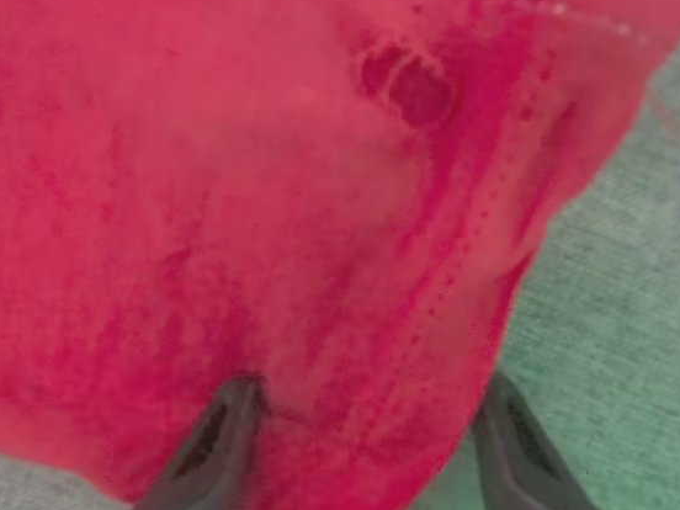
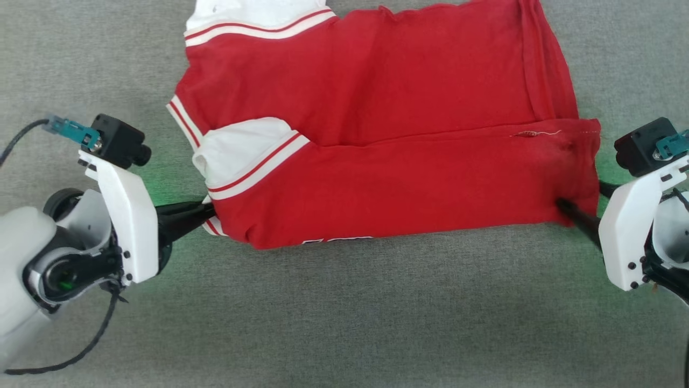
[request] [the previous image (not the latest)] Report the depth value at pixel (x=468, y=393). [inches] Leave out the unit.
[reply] 3.3
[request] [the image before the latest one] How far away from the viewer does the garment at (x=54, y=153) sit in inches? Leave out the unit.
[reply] 3.7
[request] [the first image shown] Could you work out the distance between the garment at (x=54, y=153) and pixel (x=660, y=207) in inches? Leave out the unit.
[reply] 3.7
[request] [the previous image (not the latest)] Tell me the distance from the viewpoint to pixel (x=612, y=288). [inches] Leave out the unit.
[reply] 3.6
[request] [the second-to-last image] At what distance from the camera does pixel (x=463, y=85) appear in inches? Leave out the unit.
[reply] 3.3
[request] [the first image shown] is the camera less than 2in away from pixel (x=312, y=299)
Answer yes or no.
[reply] No.
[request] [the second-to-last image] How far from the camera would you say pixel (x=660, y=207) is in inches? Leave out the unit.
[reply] 3.6
